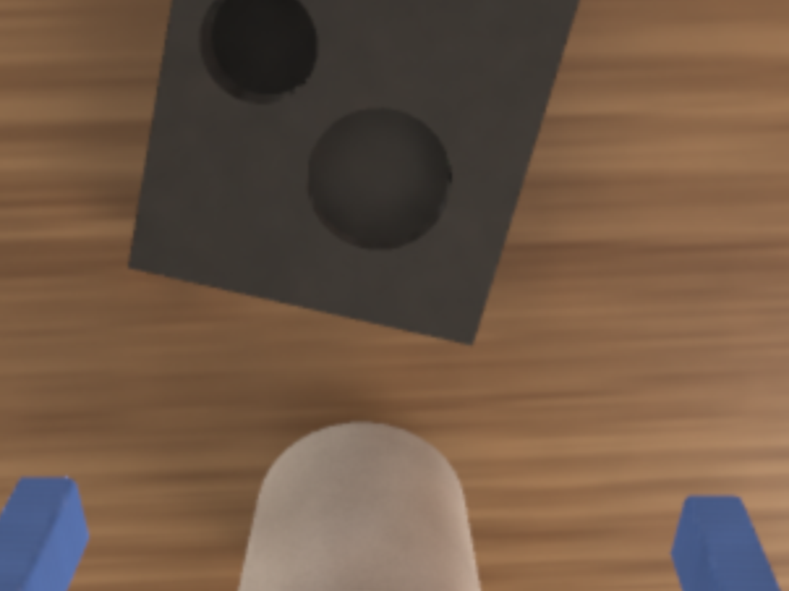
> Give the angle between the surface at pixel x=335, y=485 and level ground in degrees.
90 degrees
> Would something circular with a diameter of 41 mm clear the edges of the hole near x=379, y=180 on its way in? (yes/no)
no
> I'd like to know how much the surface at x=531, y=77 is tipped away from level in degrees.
0 degrees
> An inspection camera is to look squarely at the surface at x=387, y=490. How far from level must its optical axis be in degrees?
0 degrees
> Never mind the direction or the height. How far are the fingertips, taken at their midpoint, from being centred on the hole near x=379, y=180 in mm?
31 mm
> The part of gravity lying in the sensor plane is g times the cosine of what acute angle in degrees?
69 degrees
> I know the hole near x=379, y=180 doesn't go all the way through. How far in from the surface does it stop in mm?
6 mm
